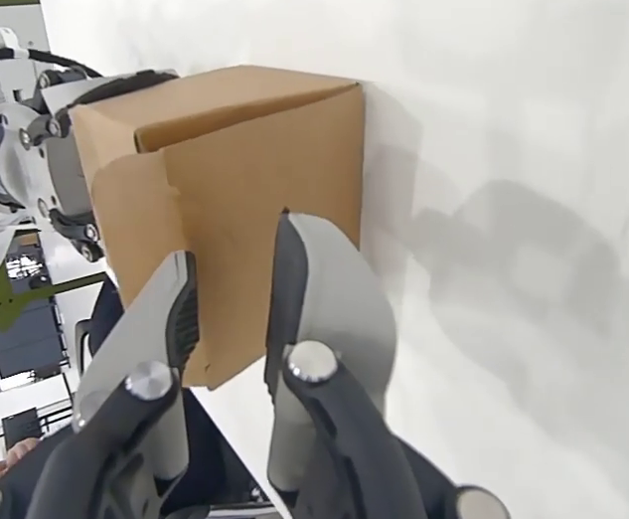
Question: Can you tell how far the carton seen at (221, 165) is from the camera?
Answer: about 5.3 inches

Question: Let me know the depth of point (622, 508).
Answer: about 5.2 inches

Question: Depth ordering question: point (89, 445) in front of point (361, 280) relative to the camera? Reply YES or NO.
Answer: YES

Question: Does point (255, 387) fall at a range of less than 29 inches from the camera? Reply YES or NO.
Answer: YES

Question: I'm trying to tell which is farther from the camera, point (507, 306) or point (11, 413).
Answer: point (11, 413)

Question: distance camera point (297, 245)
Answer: about 4.2 inches

